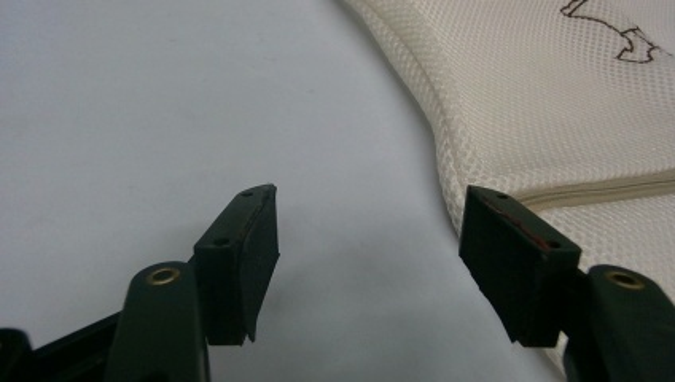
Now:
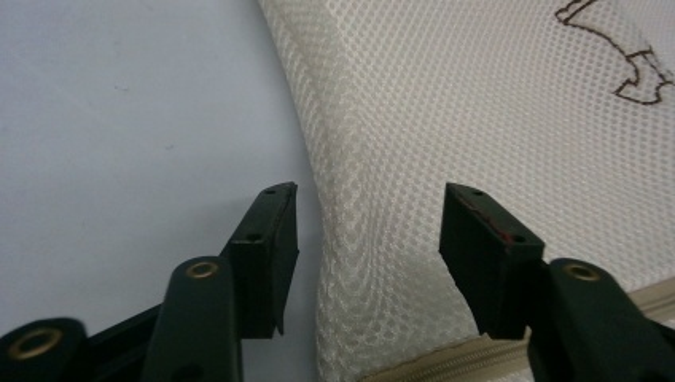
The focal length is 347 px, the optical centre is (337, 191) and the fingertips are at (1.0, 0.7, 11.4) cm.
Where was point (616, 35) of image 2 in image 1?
[610, 20]
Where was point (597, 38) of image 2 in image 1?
[596, 23]
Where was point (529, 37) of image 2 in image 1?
[544, 26]
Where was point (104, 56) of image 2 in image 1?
[253, 41]
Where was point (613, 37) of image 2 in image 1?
[608, 21]
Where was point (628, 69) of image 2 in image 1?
[623, 41]
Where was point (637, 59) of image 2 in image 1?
[629, 34]
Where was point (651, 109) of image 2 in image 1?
[647, 65]
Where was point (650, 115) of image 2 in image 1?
[646, 69]
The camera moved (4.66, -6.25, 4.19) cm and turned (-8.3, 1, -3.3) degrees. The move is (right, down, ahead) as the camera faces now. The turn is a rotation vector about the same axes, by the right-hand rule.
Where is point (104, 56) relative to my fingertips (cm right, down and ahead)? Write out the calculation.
Match in image 1: (253, 41)
Lens distortion: small
Corrected for the turn = (253, 41) rotated by (8.3, -1, 3.3) degrees = (251, -29)
Parallax in x = 251 - 104 = 147 px
Pixels from centre = 251 - 337 = -86 px
Depth = (focal length · move right - pixels from centre · move ahead) / parallax = (347 · 4.66 - (-86) · 4.19) / 147 = (1617.02 - (-360.34)) / 147 = 1977.36 / 147 = 13.5 cm
Right of the camera = (x - centre x) · depth / focal length = (104 - 337) · 13.5 / 347 = -9.1 cm
Down from the camera = (y - centre y) · depth / focal length = (56 - 191) · 13.5 / 347 = -5.3 cm
Offset = (right, down, depth) - fingertips = (-9.1, -5.3, 13.5) - (1.0, 0.7, 11.4) = (-10.1, -6.0, 2.1) cm
Is that point where the fingertips would close? no
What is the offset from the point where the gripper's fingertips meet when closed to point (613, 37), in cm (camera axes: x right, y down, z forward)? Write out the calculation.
Match in image 1: (608, 21)
Lens distortion: small
Corrected for the turn = (608, 21) rotated by (8.3, -1, 3.3) degrees = (632, -26)
Parallax in y = -26 - 37 = -63 px
Pixels from centre = -26 - 191 = -217 px
Depth = (focal length · move down - pixels from centre · move ahead) / parallax = (347 · (-6.25) - (-217) · 4.19) / (-63) = (-2168.75 - (-909.23)) / (-63) = -1259.52 / (-63) = 20.0 cm
Right of the camera ≈ 16.1 cm
Down from the camera ≈ -9.0 cm
Offset = (right, down, depth) - fingertips = (16.1, -9.0, 20.0) - (1.0, 0.7, 11.4) = (15.1, -9.7, 8.6) cm
Is that point where the fingertips would close? no
